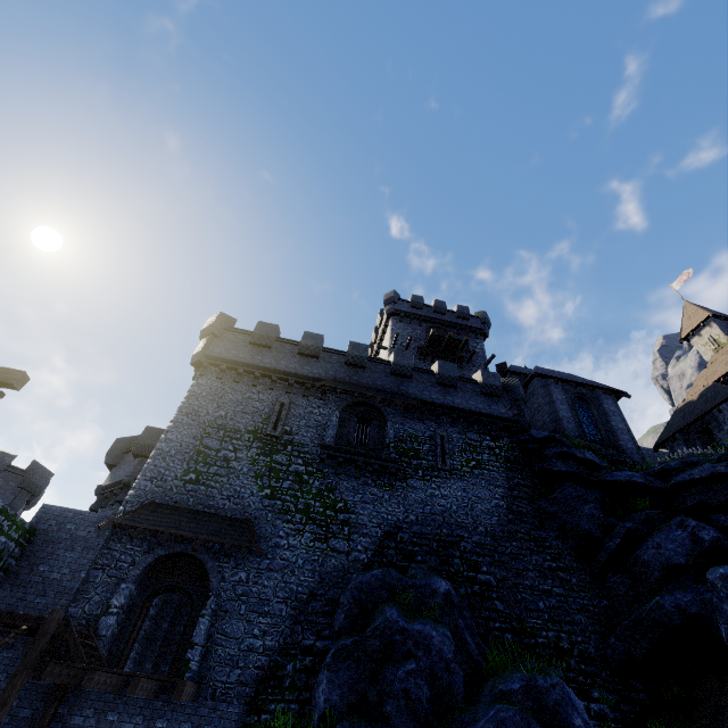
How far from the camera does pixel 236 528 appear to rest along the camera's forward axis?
606 inches

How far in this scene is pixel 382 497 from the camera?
17969 millimetres

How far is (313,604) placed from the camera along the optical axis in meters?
14.2

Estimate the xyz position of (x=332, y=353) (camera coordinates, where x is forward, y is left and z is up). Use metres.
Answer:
(23.47, 2.02, 0.70)

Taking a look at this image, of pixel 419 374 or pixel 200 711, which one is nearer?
pixel 200 711

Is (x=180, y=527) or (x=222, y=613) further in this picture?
(x=180, y=527)

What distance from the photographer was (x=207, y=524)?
15242mm

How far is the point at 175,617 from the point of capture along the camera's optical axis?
58.8 ft

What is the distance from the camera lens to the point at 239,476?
1730 centimetres

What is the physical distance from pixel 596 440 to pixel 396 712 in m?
19.7

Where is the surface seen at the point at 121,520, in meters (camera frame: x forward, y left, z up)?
(14.42, 9.62, -6.20)

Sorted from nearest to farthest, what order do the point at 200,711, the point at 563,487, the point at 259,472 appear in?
the point at 200,711, the point at 259,472, the point at 563,487

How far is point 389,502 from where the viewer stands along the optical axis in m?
17.9

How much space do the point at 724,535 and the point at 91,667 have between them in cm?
2353

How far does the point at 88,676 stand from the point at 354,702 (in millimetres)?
7225

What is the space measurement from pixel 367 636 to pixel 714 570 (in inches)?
455

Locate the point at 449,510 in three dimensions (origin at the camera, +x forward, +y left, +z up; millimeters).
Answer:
(18219, -4298, -7316)

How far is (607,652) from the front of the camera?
14.4m

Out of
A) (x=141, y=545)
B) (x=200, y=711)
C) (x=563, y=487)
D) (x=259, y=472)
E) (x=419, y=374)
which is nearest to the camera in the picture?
(x=200, y=711)

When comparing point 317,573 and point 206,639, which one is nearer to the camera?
point 206,639

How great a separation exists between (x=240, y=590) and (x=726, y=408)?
103 ft

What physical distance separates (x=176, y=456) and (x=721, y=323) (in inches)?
2075

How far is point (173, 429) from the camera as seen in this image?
59.9ft
